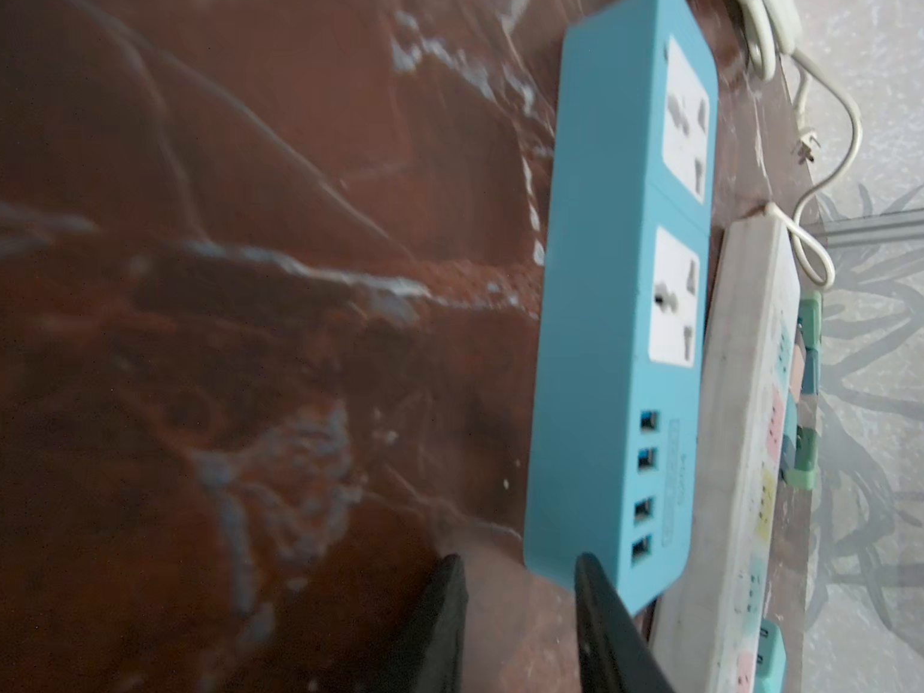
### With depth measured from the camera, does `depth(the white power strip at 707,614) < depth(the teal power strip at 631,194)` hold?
no

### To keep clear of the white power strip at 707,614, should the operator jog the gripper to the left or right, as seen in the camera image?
left

